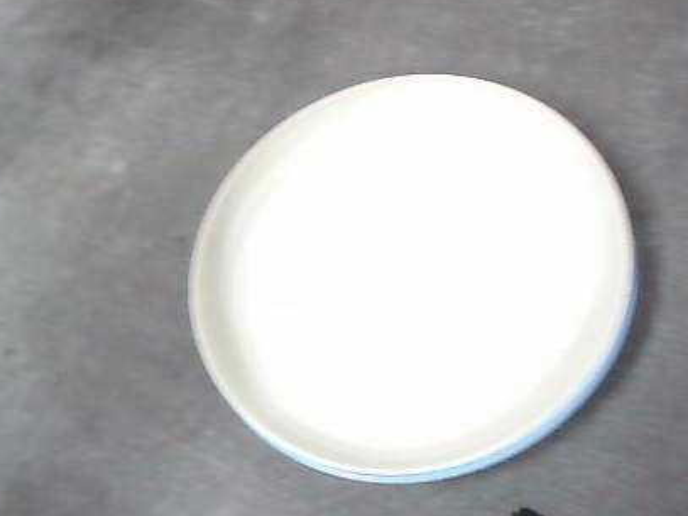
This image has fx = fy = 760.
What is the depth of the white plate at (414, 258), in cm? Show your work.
True span ≈ 21.0 cm
Opposite edges: (191, 322), (631, 235)
Apparent span = √((631 − 191)² + (322 − 235)²) = 449 px
Depth = focal length × true span / apparent span = 760 × 21.0 / 449 = 35.5 cm
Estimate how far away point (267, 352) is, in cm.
39.0
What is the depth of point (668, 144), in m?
0.373
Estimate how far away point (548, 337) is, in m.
0.347
